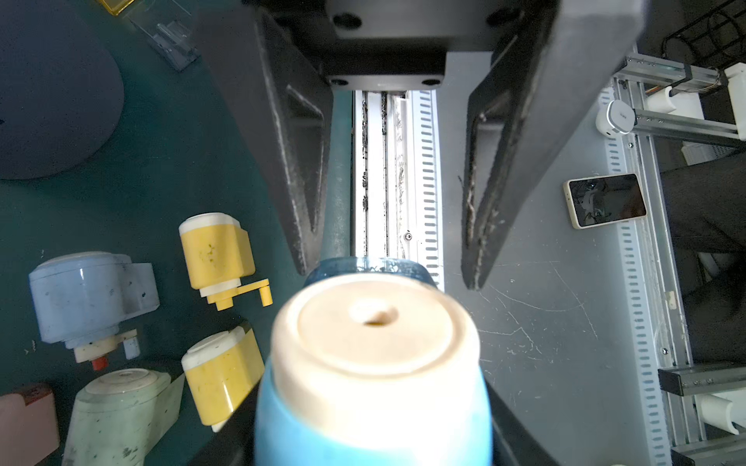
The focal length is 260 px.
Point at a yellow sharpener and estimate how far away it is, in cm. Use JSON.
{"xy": [216, 245], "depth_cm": 24.3}
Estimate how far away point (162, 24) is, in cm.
34.0
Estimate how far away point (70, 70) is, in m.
0.24
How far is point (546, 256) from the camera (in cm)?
41.1
